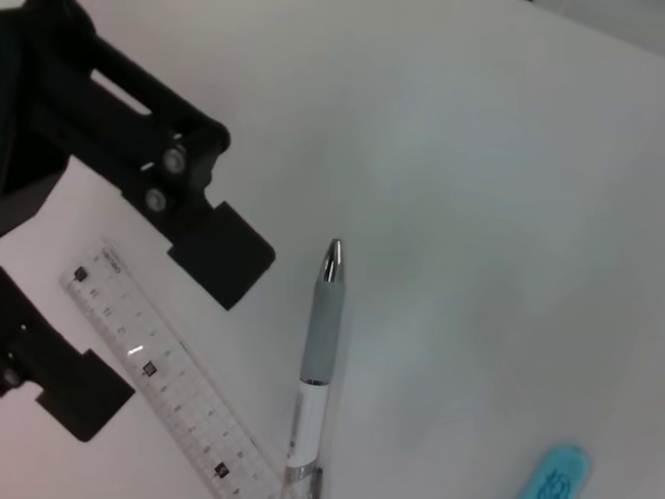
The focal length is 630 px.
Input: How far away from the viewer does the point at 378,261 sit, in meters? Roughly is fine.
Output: ~0.25 m.
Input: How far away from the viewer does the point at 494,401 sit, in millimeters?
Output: ~241 mm.
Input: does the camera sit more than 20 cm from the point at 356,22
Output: Yes.
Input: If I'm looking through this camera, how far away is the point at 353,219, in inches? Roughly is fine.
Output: ~10 in.
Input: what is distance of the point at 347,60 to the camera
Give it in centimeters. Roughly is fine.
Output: ~24 cm.
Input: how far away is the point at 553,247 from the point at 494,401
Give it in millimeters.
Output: ~62 mm.
